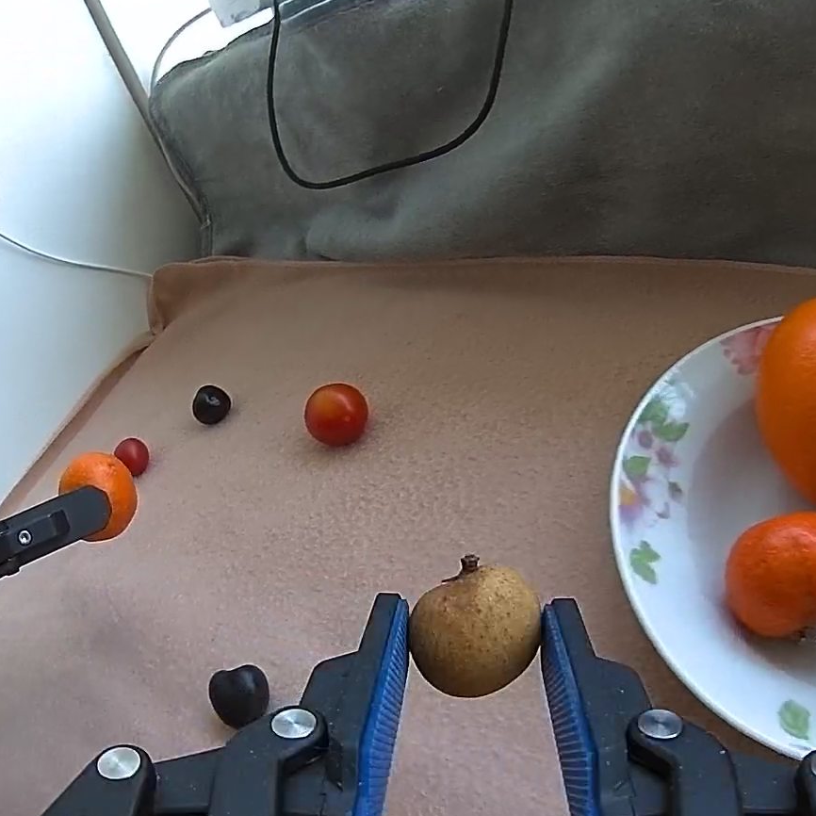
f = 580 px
To get to the small round brown fruit located at column 474, row 630 in this view, which way must the small tangerine slide, left or right?
1) right
2) left
2)
Measured from the camera, is the small round brown fruit located at column 474, row 630 farther or closer than the plate located at column 663, row 475?
1) closer
2) farther
1)
Which direction, right or left, would a robot push the small round brown fruit located at column 474, row 630 to get it to the plate located at column 663, row 475?
1) right
2) left
1)
If the robot picked up the plate located at column 663, row 475 and carried it over to the small round brown fruit located at column 474, row 630, would it move up or down in the image?
1) down
2) up
1)
For grasp planning: is the width of the small round brown fruit located at column 474, row 630 less than 6.5 cm?
1) No
2) Yes
2)
